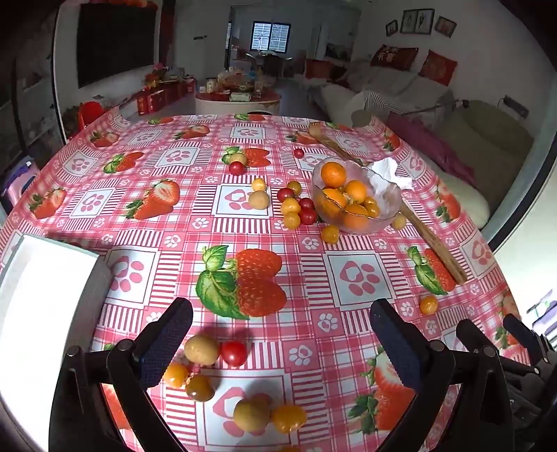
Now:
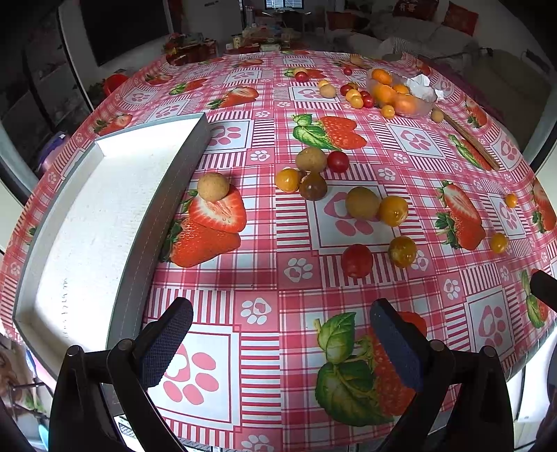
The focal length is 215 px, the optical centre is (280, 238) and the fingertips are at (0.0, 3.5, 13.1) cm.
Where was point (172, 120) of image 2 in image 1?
[75, 248]
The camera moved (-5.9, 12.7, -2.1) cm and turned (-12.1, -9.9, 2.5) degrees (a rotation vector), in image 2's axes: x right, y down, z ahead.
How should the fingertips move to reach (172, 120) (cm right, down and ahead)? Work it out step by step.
In image 1: (75, 248)
Lens distortion: too large to triangulate
Depth by eye ≈ 20.4 cm
Right of the camera ≈ -12.9 cm
Down from the camera ≈ -14.0 cm
Offset = (right, down, depth) - fingertips = (-12.9, -14.0, 20.4) - (0.0, 3.5, 13.1) = (-12.9, -17.5, 7.3) cm
Would closing now pinch that exact spot? no
